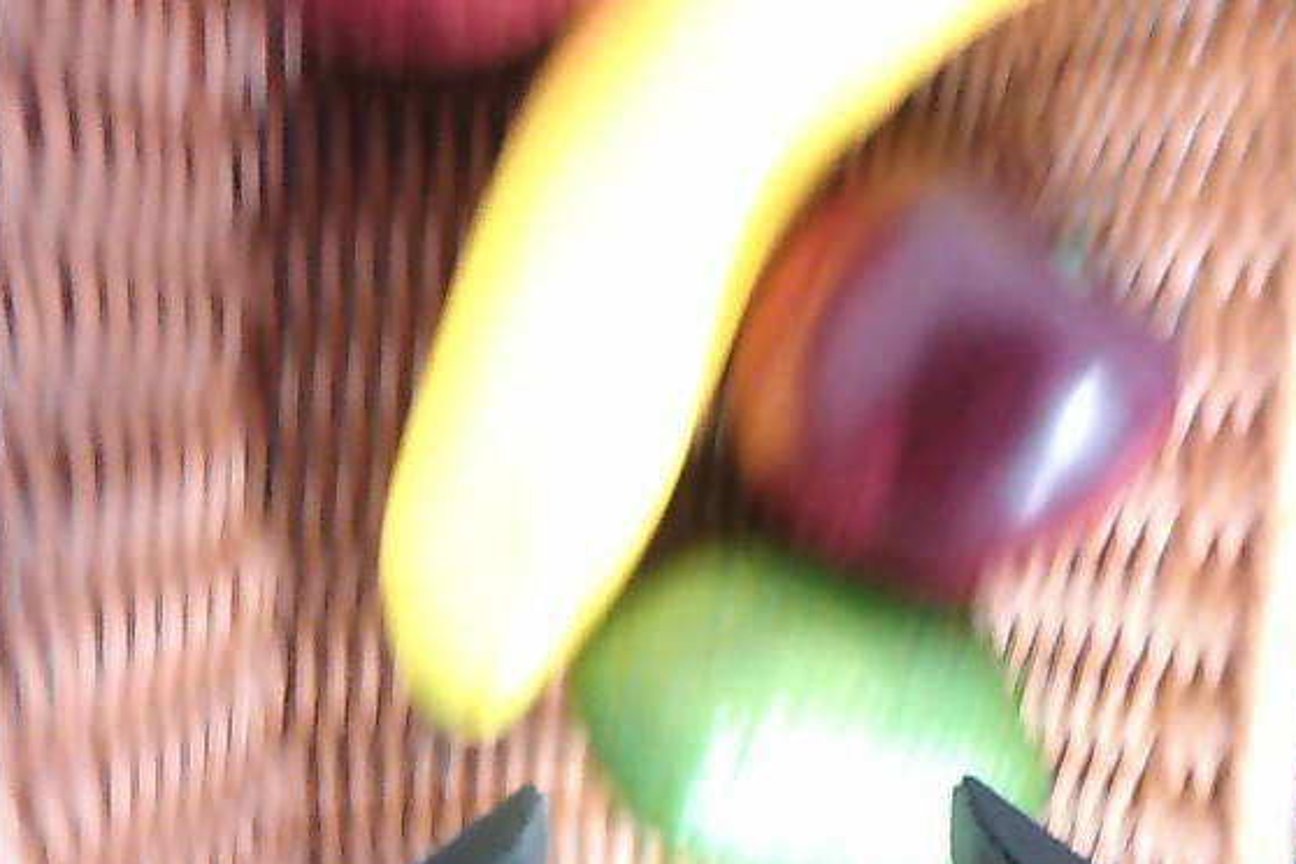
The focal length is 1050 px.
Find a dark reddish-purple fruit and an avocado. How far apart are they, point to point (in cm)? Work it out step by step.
Dark reddish-purple fruit: pixel (967, 384), depth: about 14.1 cm
Avocado: pixel (807, 735), depth: about 16.1 cm
Gap across the image: about 5.4 cm
Depth gap = 16.1 - 14.1 = 2.0 cm
Distance = sqrt(gap across the image^2 + depth gap^2) = sqrt(5.4^2 + 2.0^2) = 5.8 cm
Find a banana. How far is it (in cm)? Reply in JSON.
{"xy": [593, 303], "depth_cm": 13.9}
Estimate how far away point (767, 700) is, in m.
0.16
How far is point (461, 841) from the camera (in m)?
0.11
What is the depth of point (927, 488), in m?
0.15
